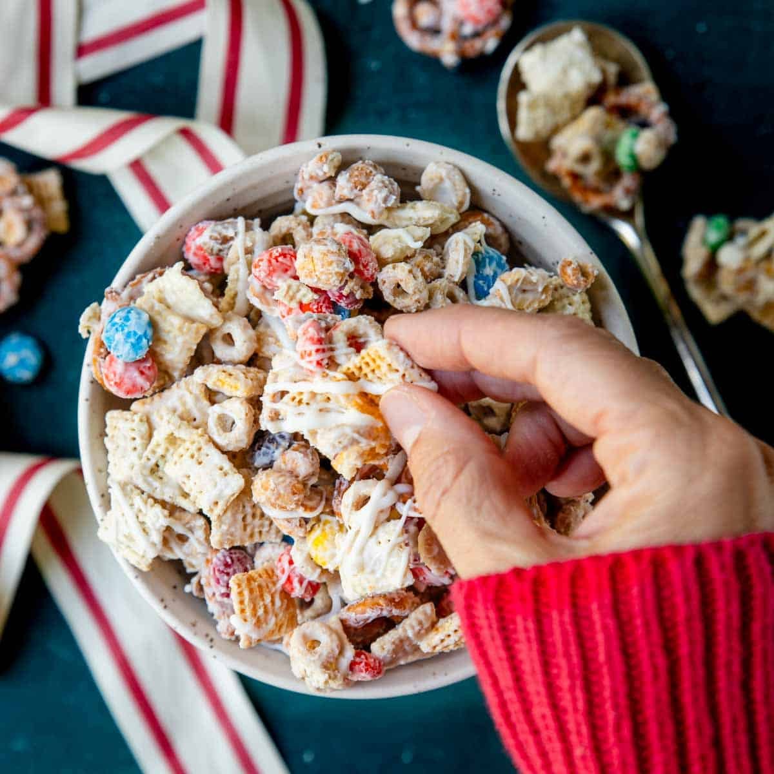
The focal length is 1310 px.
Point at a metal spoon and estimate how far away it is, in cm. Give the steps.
Pixel: (618, 219)
Endpoints: (534, 33), (713, 411)
Size in the image = √((713 − 534)² + (411 − 33)²) = 418 px
Real size ≈ 13.6 cm
Distance = focal length × real size / size in the image = 1310 × 13.6 / 418 = 42.6 cm
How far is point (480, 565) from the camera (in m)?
0.278
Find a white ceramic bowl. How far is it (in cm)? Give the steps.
Pixel: (267, 200)
Endpoints: (190, 638), (422, 142)
Size in the image = √((422 − 190)² + (638 − 142)²) = 548 px
Real size ≈ 14.3 cm
Distance = focal length × real size / size in the image = 1310 × 14.3 / 548 = 34.2 cm
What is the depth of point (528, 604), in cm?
26.7
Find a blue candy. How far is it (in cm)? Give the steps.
Pixel: (128, 333)
Endpoints: (125, 362), (131, 306)
Size in the image = √((131 − 125)² + (362 − 306)²) = 56 px
Real size ≈ 1.4 cm
Distance = focal length × real size / size in the image = 1310 × 1.4 / 56 = 32.7 cm
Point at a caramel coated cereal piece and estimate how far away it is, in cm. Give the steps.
Pixel: (260, 607)
Endpoints: (254, 569), (267, 640)
Size in the image = √((267 − 254)² + (640 − 569)²) = 72 px
Real size ≈ 1.8 cm
Distance = focal length × real size / size in the image = 1310 × 1.8 / 72 = 32.8 cm
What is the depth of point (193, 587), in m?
0.353
